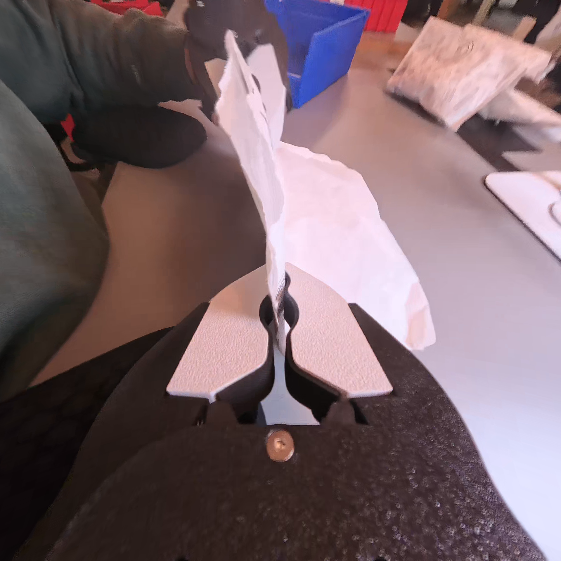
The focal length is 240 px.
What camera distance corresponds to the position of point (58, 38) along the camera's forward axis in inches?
11.07

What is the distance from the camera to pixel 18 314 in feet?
0.507

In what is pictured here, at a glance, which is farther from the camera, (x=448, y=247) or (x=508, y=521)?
(x=448, y=247)

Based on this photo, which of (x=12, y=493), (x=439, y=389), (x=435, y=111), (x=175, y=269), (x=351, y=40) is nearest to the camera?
(x=439, y=389)

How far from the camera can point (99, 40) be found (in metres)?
0.288

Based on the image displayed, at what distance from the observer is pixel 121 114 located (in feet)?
1.129

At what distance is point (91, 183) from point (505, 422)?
0.462 m

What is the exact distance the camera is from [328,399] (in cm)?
6.6

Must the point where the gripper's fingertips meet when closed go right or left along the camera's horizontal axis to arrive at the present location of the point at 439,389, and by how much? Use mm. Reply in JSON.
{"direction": "right", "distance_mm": 44}

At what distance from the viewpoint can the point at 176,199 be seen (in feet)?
0.933

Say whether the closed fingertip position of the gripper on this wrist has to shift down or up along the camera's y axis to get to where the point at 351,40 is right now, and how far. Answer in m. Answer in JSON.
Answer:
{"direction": "up", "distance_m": 0.486}

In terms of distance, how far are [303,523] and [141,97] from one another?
18.20 inches

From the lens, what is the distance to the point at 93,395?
14.9 centimetres

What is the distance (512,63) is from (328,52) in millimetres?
293

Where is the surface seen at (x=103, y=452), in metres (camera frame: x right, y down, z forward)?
(-0.039, 0.038, 0.052)

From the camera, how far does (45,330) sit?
17.2cm

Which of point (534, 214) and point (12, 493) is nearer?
point (12, 493)

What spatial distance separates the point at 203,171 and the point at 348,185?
0.639 feet

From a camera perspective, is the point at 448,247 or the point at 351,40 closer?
the point at 448,247

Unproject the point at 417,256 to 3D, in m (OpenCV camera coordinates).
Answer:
(0.150, -0.026, 0.258)

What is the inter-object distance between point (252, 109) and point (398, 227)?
0.246 metres

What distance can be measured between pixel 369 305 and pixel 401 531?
0.171 meters

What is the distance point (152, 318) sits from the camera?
0.654ft

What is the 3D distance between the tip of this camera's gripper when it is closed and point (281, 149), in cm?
25.3

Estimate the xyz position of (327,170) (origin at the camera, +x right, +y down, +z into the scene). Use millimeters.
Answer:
(52, -122, 260)

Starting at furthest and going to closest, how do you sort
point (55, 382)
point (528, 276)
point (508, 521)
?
1. point (528, 276)
2. point (55, 382)
3. point (508, 521)

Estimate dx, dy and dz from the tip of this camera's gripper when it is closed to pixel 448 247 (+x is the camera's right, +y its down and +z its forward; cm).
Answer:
(19.2, -2.9, 12.4)
